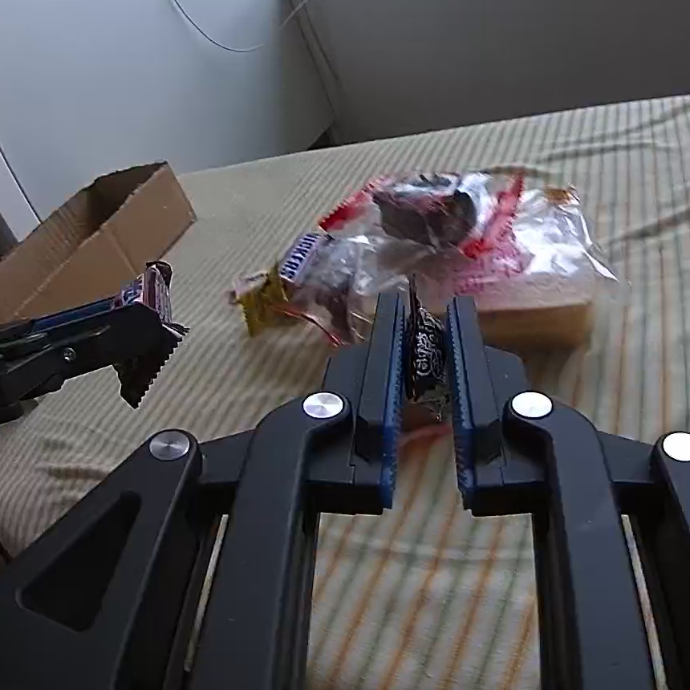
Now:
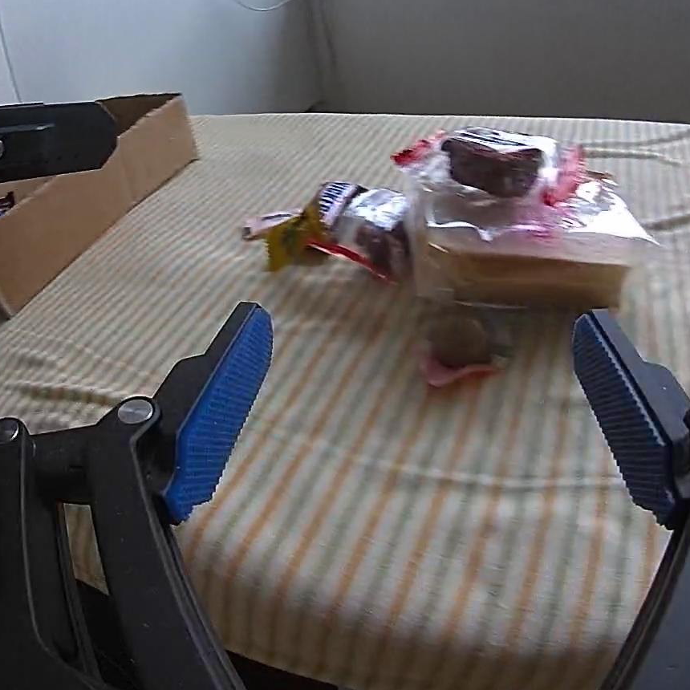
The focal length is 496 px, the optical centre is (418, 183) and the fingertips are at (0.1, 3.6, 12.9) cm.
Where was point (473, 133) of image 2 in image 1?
[405, 177]
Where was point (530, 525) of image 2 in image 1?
[465, 598]
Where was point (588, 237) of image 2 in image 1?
[537, 278]
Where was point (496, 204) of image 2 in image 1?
[434, 255]
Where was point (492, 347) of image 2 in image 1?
[444, 406]
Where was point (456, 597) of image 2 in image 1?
[390, 664]
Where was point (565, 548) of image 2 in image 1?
[495, 623]
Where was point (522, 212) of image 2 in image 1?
[462, 261]
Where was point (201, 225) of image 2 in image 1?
[195, 292]
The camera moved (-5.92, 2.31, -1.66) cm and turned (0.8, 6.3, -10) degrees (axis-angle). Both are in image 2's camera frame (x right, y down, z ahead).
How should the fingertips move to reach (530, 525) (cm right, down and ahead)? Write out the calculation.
In image 1: (465, 598)
Lens distortion: too large to triangulate
Estimated depth: about 13.4 cm
Right of the camera: about 3.8 cm
Down from the camera: about 11.5 cm
From the fingertips = (right, down, depth) - fingertips = (3.8, 11.5, 13.4) - (0.1, 3.6, 12.9) = (3.7, 7.9, 0.5) cm
Would closing now pinch that exact spot? no
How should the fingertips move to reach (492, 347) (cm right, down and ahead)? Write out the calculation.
In image 1: (444, 406)
Lens distortion: large, but it mostly cancels out here
With the camera's turn undone = (444, 406) rotated by (-0.8, -6.3, 10) degrees = (349, 412)
Parallax in x = 349 - 492 = -143 px
Pixels from centre = 349 - 418 = -69 px
Depth = (focal length * move right - pixels from centre * move ahead) / parallax = (496 * (-5.92) - (-69) * (-1.66)) / (-143) = (-2936.32 - 114.54) / (-143) = -3050.86 / (-143) = 21.3 cm
Right of the camera: about 3.4 cm
Down from the camera: about 7.4 cm
From the fingertips = (right, down, depth) - fingertips = (3.4, 7.4, 21.3) - (0.1, 3.6, 12.9) = (3.3, 3.8, 8.4) cm
Would closing now pinch that exact spot? no
